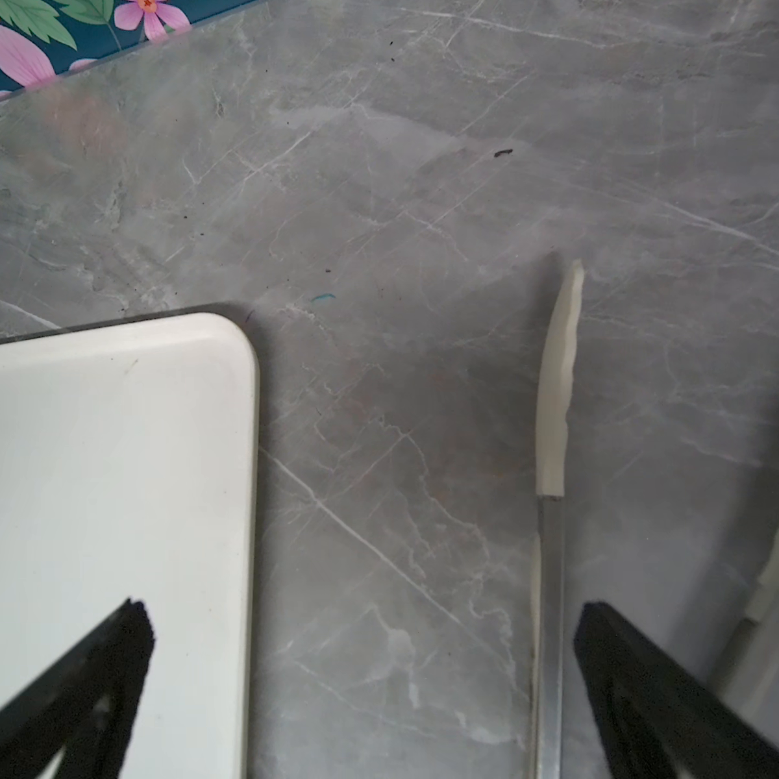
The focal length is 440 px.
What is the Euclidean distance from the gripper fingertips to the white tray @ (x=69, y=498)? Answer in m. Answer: 0.202 m.
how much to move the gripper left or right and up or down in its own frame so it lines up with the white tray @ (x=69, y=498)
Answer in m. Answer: 0.150 m to the left, 0.069 m down.
